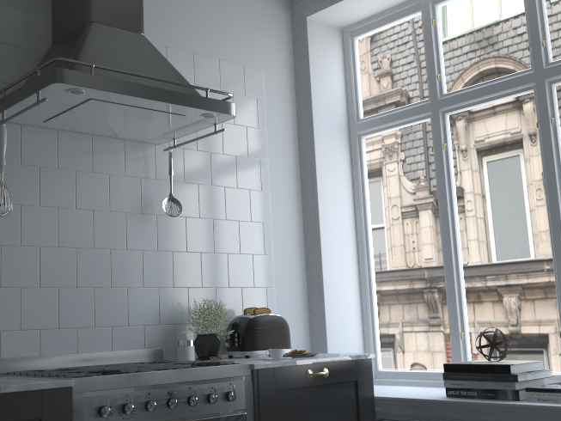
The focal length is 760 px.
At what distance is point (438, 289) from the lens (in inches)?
156

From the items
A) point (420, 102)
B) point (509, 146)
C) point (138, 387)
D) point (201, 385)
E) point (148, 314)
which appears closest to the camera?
point (138, 387)

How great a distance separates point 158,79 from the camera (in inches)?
114

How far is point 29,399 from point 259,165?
1985mm

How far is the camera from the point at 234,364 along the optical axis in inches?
114

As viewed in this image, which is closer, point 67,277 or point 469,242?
point 67,277

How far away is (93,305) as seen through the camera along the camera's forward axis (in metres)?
3.19

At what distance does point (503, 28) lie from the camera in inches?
149

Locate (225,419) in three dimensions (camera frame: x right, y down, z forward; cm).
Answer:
(-20, 77, 282)

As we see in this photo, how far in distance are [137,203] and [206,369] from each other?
95 cm

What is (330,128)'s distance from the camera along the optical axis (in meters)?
4.29

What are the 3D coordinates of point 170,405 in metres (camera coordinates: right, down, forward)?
(-0.38, 0.68, 2.65)

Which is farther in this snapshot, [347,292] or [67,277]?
[347,292]

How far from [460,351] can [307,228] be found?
3.29ft

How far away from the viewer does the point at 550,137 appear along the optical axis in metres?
3.54

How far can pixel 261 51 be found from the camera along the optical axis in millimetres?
4120

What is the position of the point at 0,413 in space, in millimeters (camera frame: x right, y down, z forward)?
(-835, 607, 2230)

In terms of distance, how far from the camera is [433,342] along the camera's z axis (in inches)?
156

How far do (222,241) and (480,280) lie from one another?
4.17 ft

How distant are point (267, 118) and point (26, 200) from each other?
149 centimetres

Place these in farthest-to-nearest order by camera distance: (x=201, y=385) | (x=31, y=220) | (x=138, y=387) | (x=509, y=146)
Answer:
(x=509, y=146) → (x=31, y=220) → (x=201, y=385) → (x=138, y=387)

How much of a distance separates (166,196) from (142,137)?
1.03 feet

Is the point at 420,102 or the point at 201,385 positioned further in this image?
the point at 420,102
